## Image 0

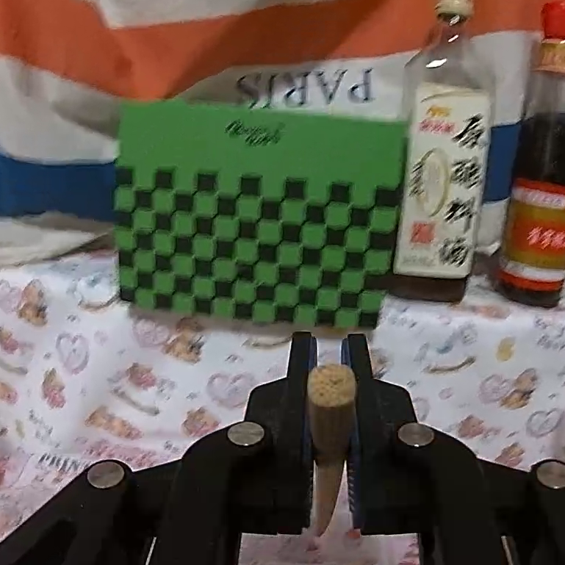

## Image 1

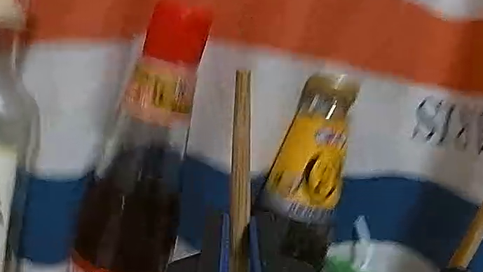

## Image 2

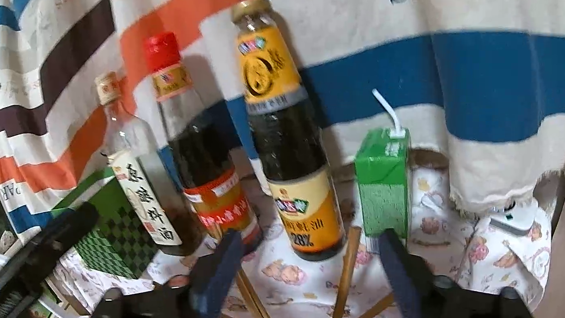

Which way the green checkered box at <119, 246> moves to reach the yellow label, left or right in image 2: right.
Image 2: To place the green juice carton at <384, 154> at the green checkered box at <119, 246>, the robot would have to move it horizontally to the left in the image.
